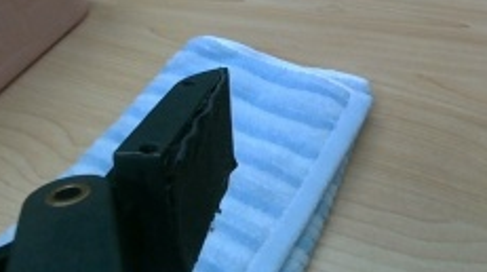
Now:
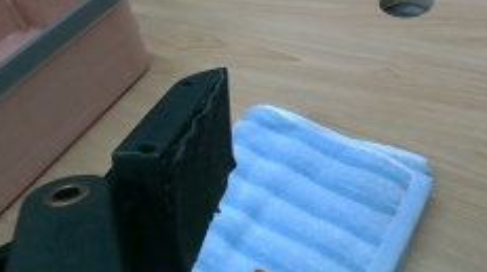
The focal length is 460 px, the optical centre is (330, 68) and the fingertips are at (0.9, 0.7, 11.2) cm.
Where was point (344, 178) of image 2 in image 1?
[284, 99]
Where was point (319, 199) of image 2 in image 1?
[258, 121]
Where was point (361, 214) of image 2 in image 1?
[300, 131]
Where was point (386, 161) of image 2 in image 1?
[326, 81]
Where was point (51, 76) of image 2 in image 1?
out of view
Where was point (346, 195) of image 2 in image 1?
[286, 115]
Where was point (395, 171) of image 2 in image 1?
[334, 89]
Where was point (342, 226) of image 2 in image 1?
[280, 143]
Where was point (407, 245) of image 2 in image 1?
[345, 157]
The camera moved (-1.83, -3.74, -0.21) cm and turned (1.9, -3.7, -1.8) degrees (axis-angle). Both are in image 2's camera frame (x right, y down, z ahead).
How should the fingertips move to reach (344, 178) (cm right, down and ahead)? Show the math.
In image 1: (284, 99)
Lens distortion: small
Without the rotation = (284, 99) rotated by (-1.9, 3.7, 1.8) degrees = (313, 113)
Disparity in y = 113 - 178 = -65 px
Pixels from centre = 113 - 68 = 45 px
Depth = (focal length * move down - pixels from centre * move ahead) / disparity = (460 * (-3.74) - 45 * (-0.21)) / (-65) = (-1720.4 - (-9.45)) / (-65) = -1710.95 / (-65) = 26.3 cm
Right of the camera = (x - centre x) * depth / focal length = (344 - 330) * 26.3 / 460 = 0.8 cm
Down from the camera = (y - centre y) * depth / focal length = (178 - 68) * 26.3 / 460 = 6.3 cm
From the fingertips = (right, down, depth) - fingertips = (0.8, 6.3, 26.3) - (0.9, 0.7, 11.2) = (-0.1, 5.6, 15.1) cm
If I closed now, would that point be between the fingertips? no
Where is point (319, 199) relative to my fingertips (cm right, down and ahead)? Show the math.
In image 1: (258, 121)
Lens distortion: small
Without the rotation = (258, 121) rotated by (-1.9, 3.7, 1.8) degrees = (286, 134)
Disparity in y = 134 - 199 = -65 px
Pixels from centre = 134 - 68 = 66 px
Depth = (focal length * move down - pixels from centre * move ahead) / disparity = (460 * (-3.74) - 66 * (-0.21)) / (-65) = (-1720.4 - (-13.86)) / (-65) = -1706.54 / (-65) = 26.3 cm
Right of the camera = (x - centre x) * depth / focal length = (319 - 330) * 26.3 / 460 = -0.6 cm
Down from the camera = (y - centre y) * depth / focal length = (199 - 68) * 26.3 / 460 = 7.5 cm
From the fingertips = (right, down, depth) - fingertips = (-0.6, 7.5, 26.3) - (0.9, 0.7, 11.2) = (-1.5, 6.8, 15.1) cm
If I closed now, would that point be between the fingertips? no
